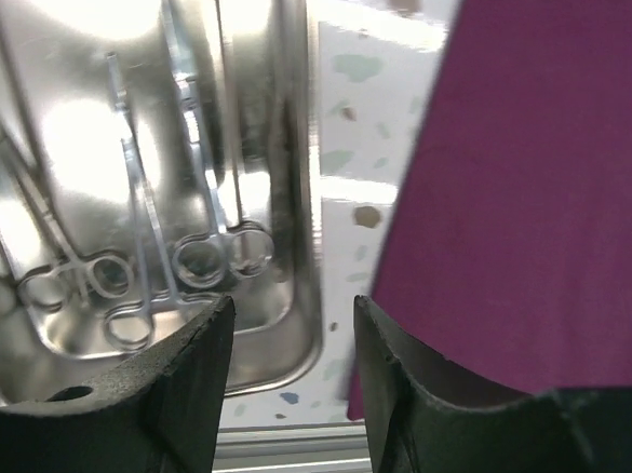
spatial distance the spot at pixel (361, 228) to the steel tray near (301, 185): 4.9 cm
the spot at pixel (515, 296) to the speckled table near (365, 131) dist: 17.3 cm
further back: the steel tray near (301, 185) or the maroon cloth near (527, 185): The maroon cloth
camera range to the speckled table near (365, 131): 22.8 cm
distance camera to the spot at pixel (359, 312): 13.3 cm
